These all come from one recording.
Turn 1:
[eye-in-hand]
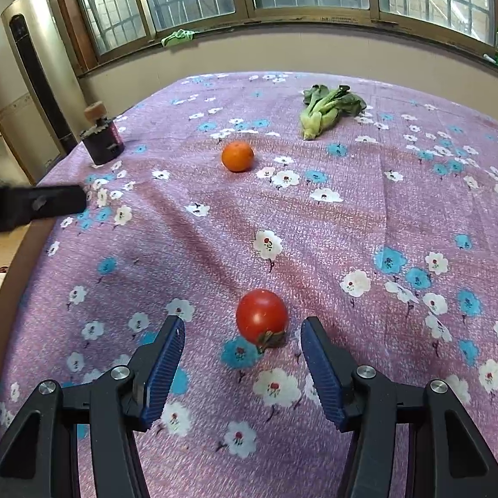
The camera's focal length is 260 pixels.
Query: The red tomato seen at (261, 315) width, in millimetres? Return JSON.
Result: {"result_mm": 29}
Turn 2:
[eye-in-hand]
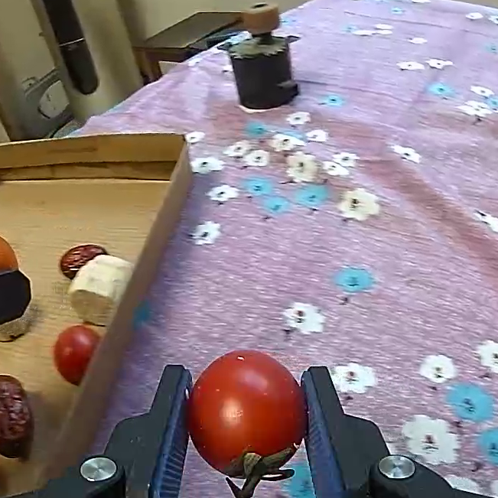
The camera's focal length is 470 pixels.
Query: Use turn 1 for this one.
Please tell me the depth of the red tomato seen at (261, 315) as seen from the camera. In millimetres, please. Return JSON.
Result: {"result_mm": 135}
